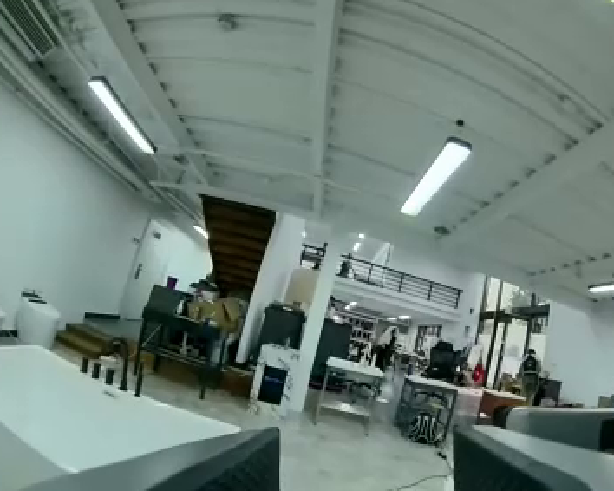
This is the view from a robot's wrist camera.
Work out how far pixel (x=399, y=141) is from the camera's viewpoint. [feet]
7.5
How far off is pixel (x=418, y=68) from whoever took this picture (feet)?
5.2
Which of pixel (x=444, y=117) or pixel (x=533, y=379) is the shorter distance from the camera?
pixel (x=444, y=117)
